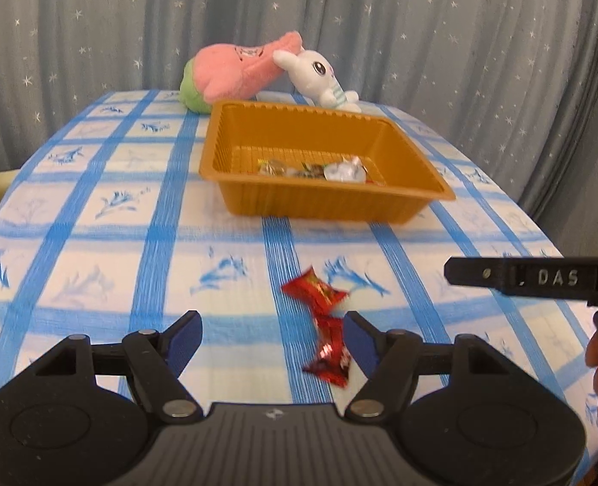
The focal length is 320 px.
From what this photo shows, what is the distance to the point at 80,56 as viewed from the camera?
0.571m

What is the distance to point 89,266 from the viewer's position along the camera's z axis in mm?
241

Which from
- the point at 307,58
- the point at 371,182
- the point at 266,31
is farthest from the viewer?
the point at 266,31

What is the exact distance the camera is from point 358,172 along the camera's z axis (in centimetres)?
37.2

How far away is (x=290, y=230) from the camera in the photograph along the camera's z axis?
0.329 meters

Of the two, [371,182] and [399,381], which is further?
[371,182]

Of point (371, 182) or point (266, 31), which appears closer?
point (371, 182)

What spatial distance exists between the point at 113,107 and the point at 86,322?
1.733 feet

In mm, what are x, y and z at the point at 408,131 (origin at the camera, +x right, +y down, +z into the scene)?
(247, -246, 658)

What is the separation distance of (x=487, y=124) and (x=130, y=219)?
1206 millimetres

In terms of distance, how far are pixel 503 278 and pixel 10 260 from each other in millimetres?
394

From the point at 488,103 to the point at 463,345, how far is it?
120.9 cm

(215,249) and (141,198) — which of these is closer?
(215,249)

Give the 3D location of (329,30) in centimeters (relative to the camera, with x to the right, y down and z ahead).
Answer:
(8.8, -54.1, 68.5)

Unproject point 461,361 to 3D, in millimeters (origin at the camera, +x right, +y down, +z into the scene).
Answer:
(45, 33, 76)

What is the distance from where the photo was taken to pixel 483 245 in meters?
0.374

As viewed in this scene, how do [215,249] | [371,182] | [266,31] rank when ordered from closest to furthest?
[215,249] < [371,182] < [266,31]

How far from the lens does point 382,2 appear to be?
66.6cm

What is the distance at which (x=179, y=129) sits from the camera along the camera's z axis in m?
0.478

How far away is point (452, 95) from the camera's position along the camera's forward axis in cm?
84.2

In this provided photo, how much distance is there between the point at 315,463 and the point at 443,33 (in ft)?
3.371

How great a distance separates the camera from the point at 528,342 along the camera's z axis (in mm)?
257

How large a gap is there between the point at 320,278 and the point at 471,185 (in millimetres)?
383
